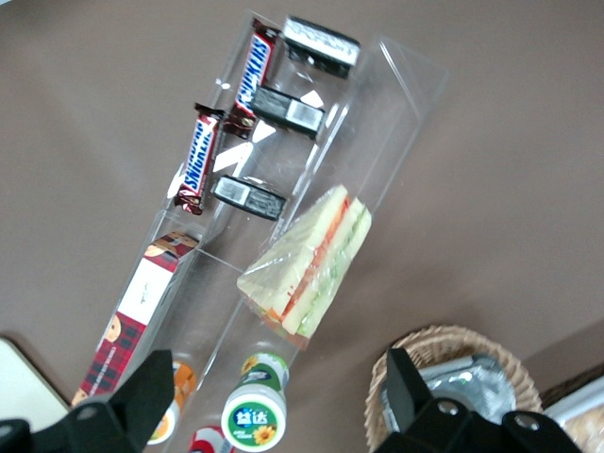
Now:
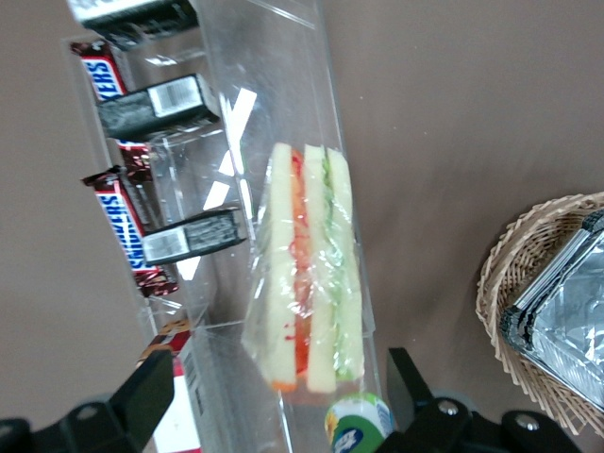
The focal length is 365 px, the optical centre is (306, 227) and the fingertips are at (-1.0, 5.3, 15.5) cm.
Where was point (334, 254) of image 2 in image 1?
[334, 269]
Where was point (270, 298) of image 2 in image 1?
[290, 268]
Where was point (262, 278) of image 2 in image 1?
[288, 255]
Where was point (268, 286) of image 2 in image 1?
[292, 261]
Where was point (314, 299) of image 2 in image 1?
[310, 284]
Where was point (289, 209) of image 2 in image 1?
[326, 228]
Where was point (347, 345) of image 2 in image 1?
[313, 318]
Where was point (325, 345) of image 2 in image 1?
[301, 310]
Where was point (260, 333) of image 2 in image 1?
[273, 282]
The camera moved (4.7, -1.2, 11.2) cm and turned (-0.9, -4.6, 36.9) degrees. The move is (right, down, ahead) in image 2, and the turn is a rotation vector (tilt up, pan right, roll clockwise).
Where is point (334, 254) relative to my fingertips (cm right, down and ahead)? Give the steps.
Match in image 1: (334, 269)
Lens distortion: small
Without the rotation = (334, 269) rotated by (0.9, 4.6, -36.9) degrees = (380, 229)
Parallax in x = 380 - 334 = 46 px
Pixels from centre = 380 - 306 = 74 px
Depth = (focal length · move right - pixels from centre · move ahead) / parallax = (365 · 4.7 - 74 · 11.2) / 46 = (1715.5 - 828.8) / 46 = 886.7 / 46 = 19.3 cm
Right of the camera = (x - centre x) · depth / focal length = (334 - 306) · 19.3 / 365 = 1.5 cm
Down from the camera = (y - centre y) · depth / focal length = (254 - 227) · 19.3 / 365 = 1.4 cm
Offset = (right, down, depth) - fingertips = (1.5, 1.4, 19.3) - (-1.0, 5.3, 15.5) = (2.5, -3.9, 3.8) cm
Between the fingers? no
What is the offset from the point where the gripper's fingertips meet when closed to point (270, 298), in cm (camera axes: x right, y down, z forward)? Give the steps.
Match in image 1: (290, 268)
Lens distortion: small
Without the rotation = (290, 268) rotated by (0.9, 4.6, -36.9) degrees = (343, 255)
Parallax in x = 343 - 270 = 73 px
Pixels from centre = 343 - 306 = 37 px
Depth = (focal length · move right - pixels from centre · move ahead) / parallax = (365 · 4.7 - 37 · 11.2) / 73 = (1715.5 - 414.4) / 73 = 1301.1 / 73 = 17.8 cm
Right of the camera = (x - centre x) · depth / focal length = (270 - 306) · 17.8 / 365 = -1.8 cm
Down from the camera = (y - centre y) · depth / focal length = (298 - 227) · 17.8 / 365 = 3.5 cm
Offset = (right, down, depth) - fingertips = (-1.8, 3.5, 17.8) - (-1.0, 5.3, 15.5) = (-0.8, -1.8, 2.3) cm
Between the fingers? no
